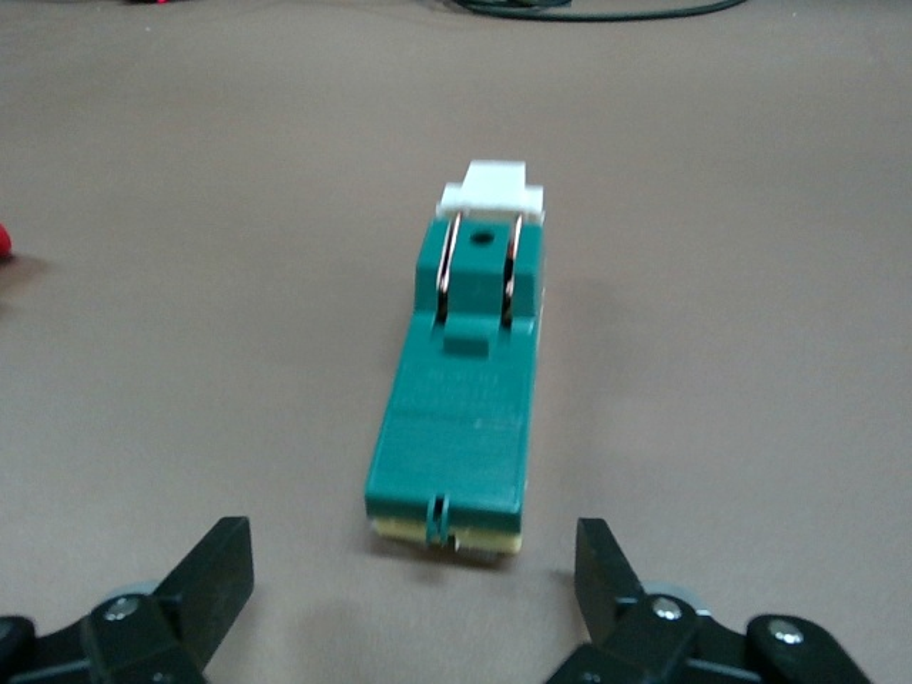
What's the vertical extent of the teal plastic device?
4.9 cm.
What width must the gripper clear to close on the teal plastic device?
4.3 cm.
